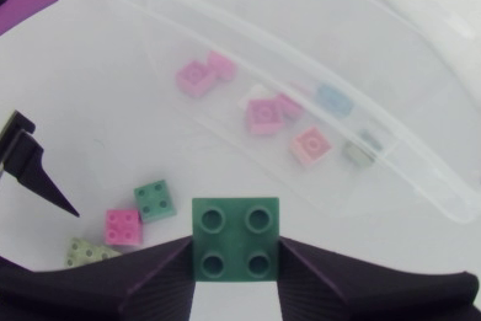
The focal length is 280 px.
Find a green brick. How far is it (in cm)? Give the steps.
Location: (235, 221)
Edge pixels: (193, 239), (277, 239)
Apparent size = 277 − 193 = 84 px
Real size ≈ 2.9 cm
Distance from the camera = focal length × real size / apparent size = 280 × 2.9 / 84 = 9.7 cm
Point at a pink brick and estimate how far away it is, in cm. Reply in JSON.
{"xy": [123, 221], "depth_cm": 23.1}
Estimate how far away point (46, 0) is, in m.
0.356
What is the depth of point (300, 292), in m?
0.070
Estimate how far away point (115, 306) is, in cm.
4.1
